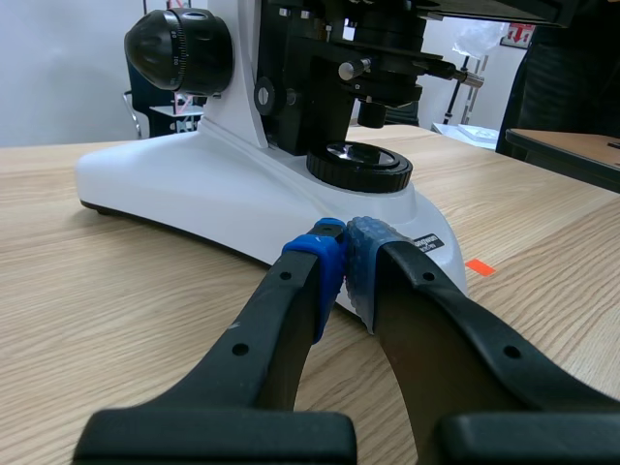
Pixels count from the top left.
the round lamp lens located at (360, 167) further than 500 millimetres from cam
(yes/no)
No.
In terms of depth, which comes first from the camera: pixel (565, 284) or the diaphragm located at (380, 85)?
The diaphragm located at (380, 85).
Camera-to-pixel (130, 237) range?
276 millimetres.
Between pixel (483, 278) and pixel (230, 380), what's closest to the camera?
Pixel (230, 380).
